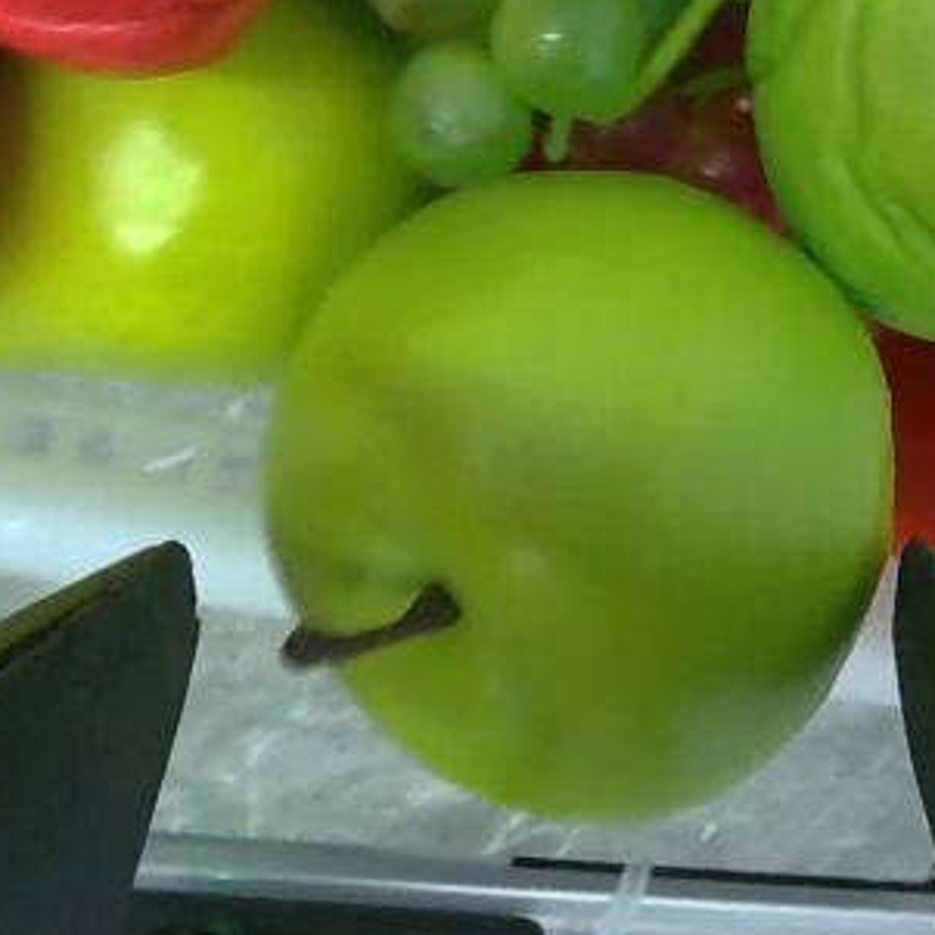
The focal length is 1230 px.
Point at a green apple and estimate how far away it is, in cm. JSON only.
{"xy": [588, 495], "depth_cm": 12.5}
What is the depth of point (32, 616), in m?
0.118
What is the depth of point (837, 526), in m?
0.134
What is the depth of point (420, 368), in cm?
13.1
